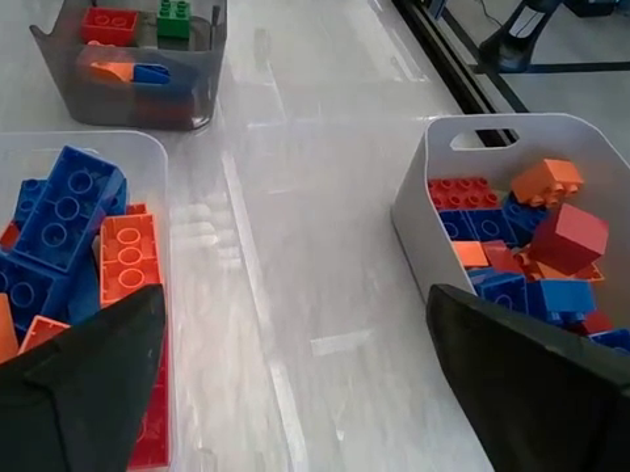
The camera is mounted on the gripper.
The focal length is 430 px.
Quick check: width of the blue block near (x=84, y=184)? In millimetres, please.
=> ~37 millimetres
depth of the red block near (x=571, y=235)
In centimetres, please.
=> ~27.1 centimetres
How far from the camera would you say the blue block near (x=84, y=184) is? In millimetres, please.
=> ~242 millimetres
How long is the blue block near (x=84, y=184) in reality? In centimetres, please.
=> ~6.5 centimetres
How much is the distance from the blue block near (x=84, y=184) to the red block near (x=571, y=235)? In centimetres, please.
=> ~30.3 centimetres
